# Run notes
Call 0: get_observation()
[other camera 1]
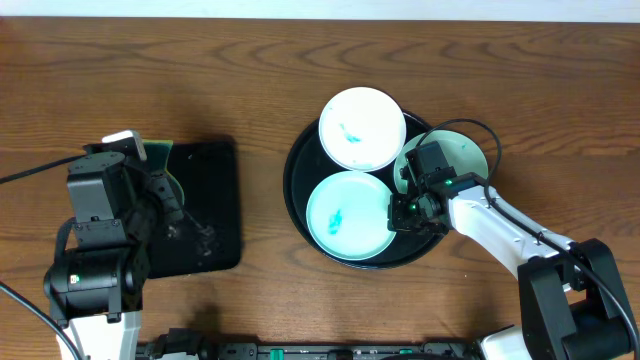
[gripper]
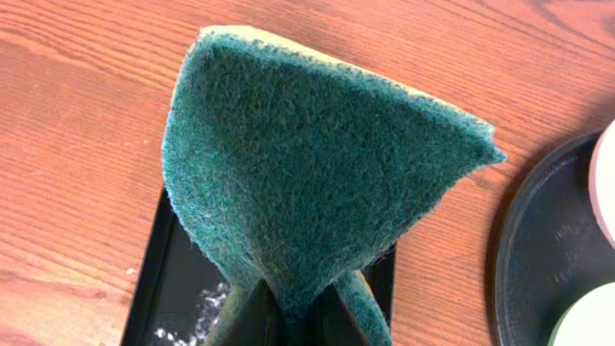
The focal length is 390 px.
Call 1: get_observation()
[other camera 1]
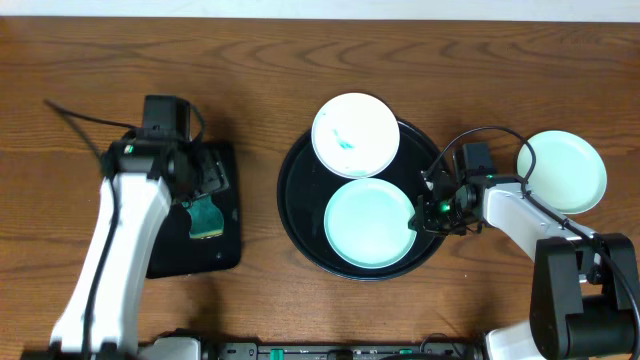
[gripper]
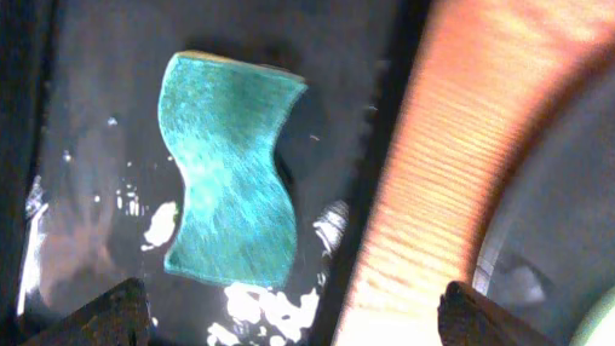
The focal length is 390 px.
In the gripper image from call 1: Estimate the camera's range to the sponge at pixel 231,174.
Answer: Somewhere near 19.8cm.
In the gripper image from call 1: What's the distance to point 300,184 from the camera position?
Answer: Approximately 22.8cm.
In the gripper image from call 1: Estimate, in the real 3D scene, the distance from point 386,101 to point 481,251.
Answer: They're about 11.0cm apart.
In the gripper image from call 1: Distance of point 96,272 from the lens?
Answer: I'd say 22.7cm.
